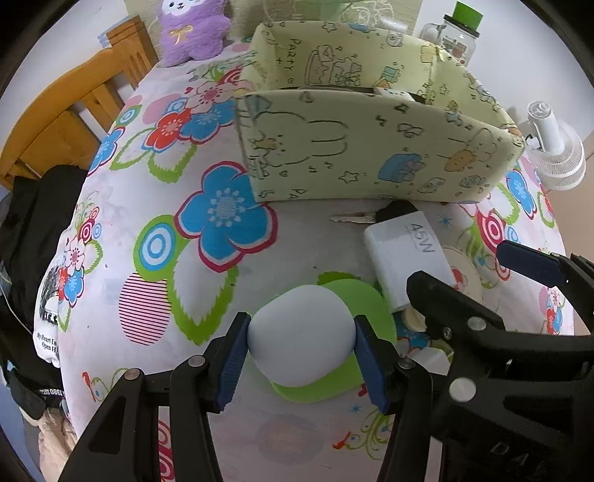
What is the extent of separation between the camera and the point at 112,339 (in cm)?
13.5

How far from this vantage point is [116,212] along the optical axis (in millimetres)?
167

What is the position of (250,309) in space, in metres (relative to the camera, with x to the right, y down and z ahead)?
(-0.033, 0.034, 0.147)

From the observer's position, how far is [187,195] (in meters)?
0.171

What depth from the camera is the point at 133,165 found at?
0.182 meters

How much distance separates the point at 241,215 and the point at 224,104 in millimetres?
155

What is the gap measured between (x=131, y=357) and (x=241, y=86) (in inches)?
7.76

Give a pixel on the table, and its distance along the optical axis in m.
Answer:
[156, 230], 0.162 m

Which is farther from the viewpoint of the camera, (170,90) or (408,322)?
(170,90)

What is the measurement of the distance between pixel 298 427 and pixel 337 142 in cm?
17.8

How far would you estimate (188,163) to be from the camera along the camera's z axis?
0.181m

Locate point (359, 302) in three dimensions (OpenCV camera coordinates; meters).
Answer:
(0.040, 0.029, 0.144)

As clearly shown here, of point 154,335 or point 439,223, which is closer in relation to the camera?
point 154,335

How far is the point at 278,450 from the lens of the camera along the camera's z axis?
11.9 cm

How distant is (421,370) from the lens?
2.54 inches

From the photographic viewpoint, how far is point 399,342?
143 millimetres

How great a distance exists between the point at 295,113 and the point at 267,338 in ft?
0.339

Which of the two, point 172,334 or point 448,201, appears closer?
point 172,334
